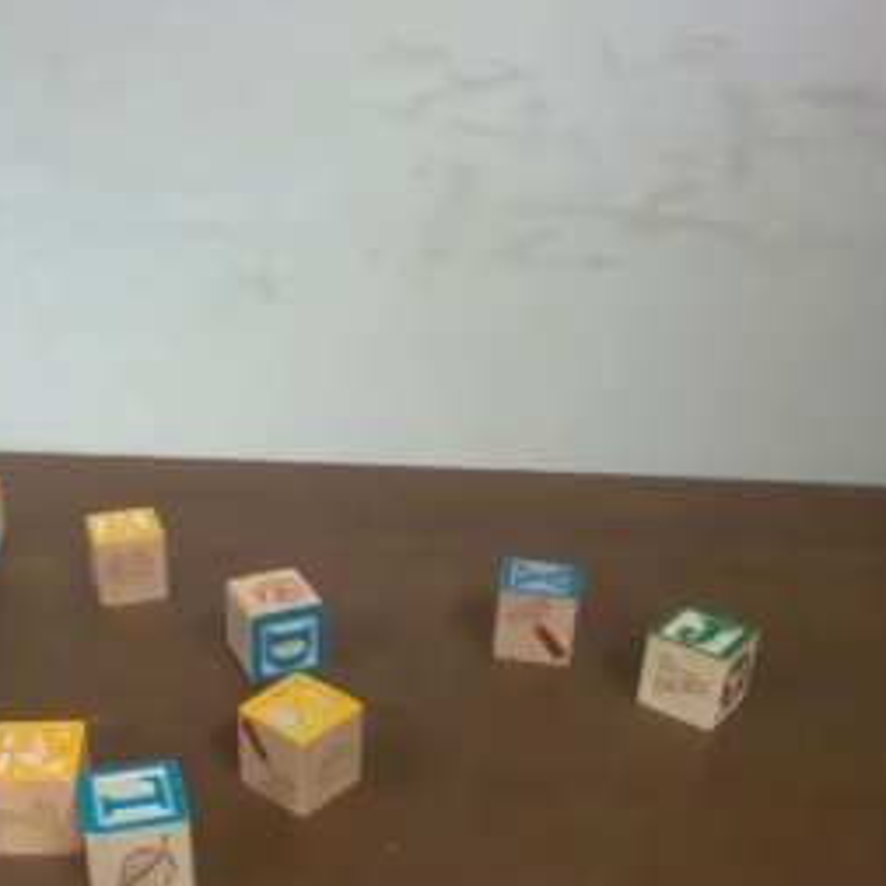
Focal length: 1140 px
(1) Planning a pinch grasp on the small cube at (702, 649): how wide is it?
Solution: 3.8 cm
(2) Can you tell how far the small cube at (702, 649) is from the camera?
Solution: 40.6 cm
